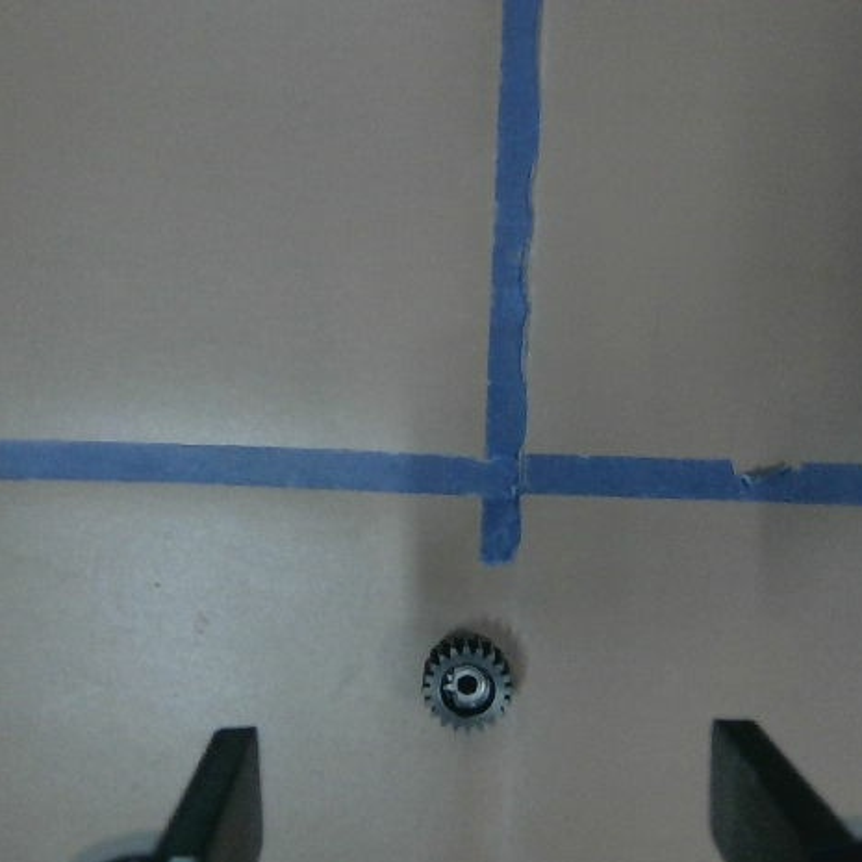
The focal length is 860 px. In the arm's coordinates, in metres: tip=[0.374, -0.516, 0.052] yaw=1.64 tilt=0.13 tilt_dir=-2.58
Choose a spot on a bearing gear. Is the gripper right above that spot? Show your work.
Bearing gear: pixel (464, 675)
Going straight down, the gripper lands at: (479, 682)
Error right in the image: about -0.004 m
Error up in the image: about 0.002 m
Image right, in the arm's axes = (cos(yaw), sin(yaw)) = (cos(1.64), sin(1.64)) = (-0.069, 0.998)
Image up, in the arm's axes = (-sin(yaw), cos(yaw)) = (-0.998, -0.069)
Move = error right * image right + error up * image up = -0.004 * (-0.069, 0.998) + 0.002 * (-0.998, -0.069) = (-0.002, -0.004) m
New position = tip + move = (0.374, -0.516) + (-0.002, -0.004) = (0.372, -0.520) m
Distance to move = sqrt((-0.002)^2 + (-0.004)^2) = 0.004 m
Lined up (within 0.02 m)? 0.004 < 0.02, so yes
